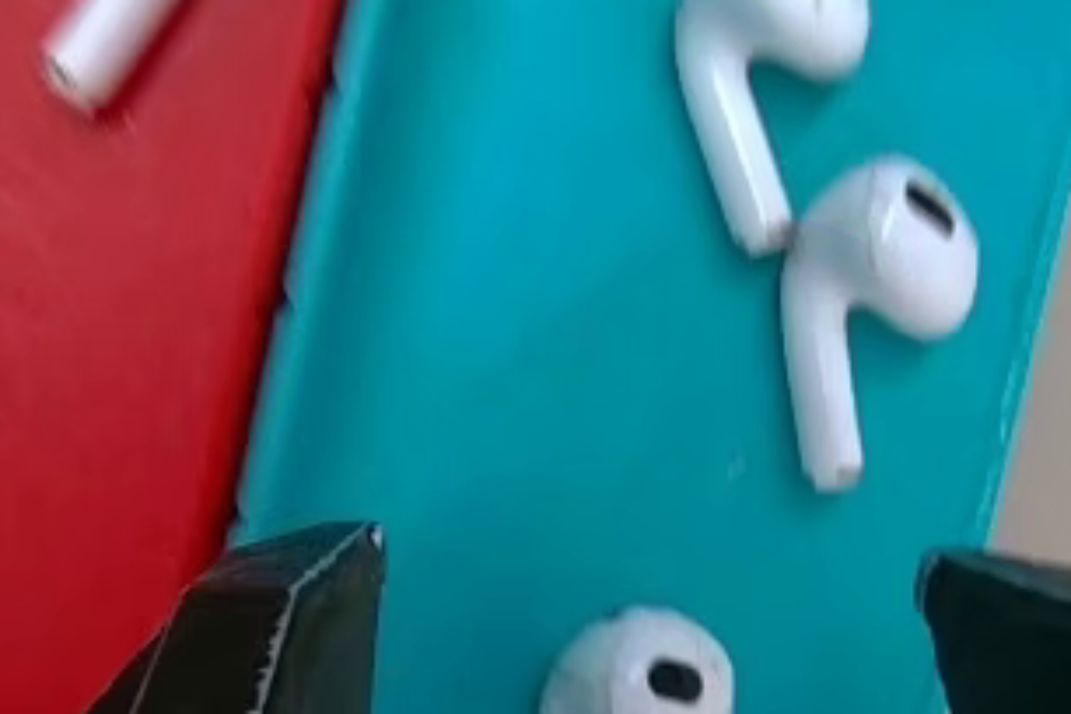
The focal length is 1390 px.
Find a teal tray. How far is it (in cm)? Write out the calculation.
Position in the image: (512, 187)
Edges: (296, 258), (1009, 450)
Size in pixels = √((1009 − 296)² + (450 − 258)²) = 738 px
Actual size ≈ 7.4 cm
Depth = focal length × actual size ÷ size in pixels = 1390 × 7.4 ÷ 738 = 13.9 cm
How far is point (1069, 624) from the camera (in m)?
0.08
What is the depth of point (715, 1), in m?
0.13
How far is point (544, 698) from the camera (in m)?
0.13
